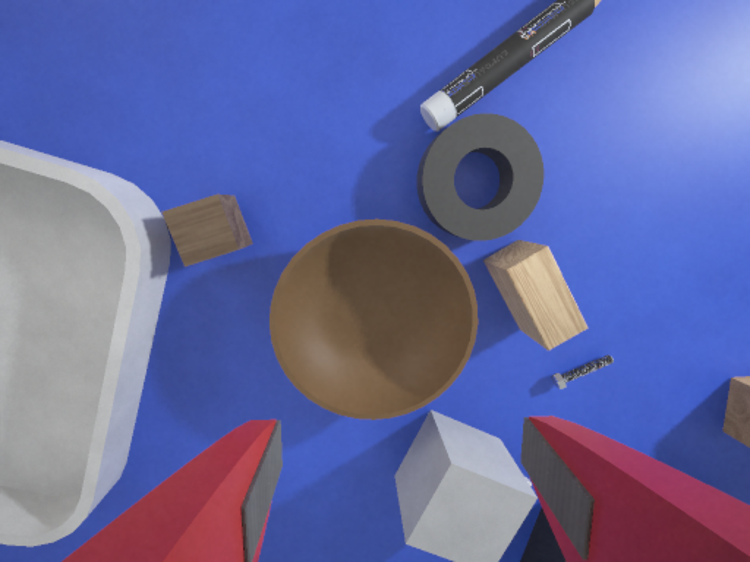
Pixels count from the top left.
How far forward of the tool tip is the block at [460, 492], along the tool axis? Roughly 8.8 cm.
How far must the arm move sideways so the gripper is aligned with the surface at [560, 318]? Right: 9.4 cm.
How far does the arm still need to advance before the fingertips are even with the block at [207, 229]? Roughly 10.5 cm.
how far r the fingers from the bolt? Roughly 19.1 cm.
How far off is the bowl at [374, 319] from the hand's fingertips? Roughly 13.4 cm.
